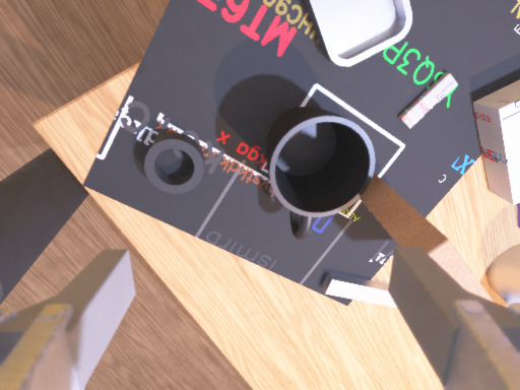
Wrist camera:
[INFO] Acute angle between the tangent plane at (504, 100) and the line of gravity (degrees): 1
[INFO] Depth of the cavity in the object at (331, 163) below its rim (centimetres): 6.0
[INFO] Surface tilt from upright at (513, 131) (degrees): 90
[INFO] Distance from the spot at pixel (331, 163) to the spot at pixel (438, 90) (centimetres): 10.7
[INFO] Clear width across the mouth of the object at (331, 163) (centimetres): 6.8
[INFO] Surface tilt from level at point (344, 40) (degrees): 0
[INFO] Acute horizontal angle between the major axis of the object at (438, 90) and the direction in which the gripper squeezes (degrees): 46
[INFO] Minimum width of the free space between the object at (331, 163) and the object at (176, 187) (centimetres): 5.2
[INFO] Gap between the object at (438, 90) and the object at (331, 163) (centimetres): 5.5
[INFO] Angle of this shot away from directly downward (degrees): 26
